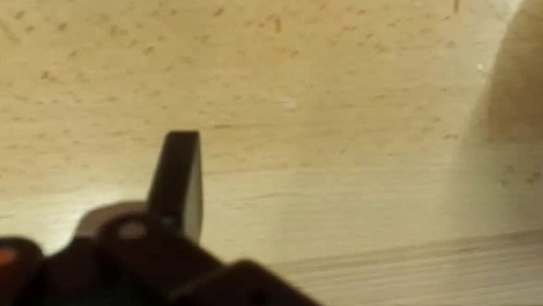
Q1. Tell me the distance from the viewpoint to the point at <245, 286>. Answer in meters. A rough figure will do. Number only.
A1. 0.09

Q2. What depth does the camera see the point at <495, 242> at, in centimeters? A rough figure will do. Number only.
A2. 29

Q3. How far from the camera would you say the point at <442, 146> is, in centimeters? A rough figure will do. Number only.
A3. 27

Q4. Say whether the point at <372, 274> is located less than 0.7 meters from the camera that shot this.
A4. Yes.

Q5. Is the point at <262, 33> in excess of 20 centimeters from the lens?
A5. Yes.

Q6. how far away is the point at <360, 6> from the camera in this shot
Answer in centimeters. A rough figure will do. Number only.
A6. 24

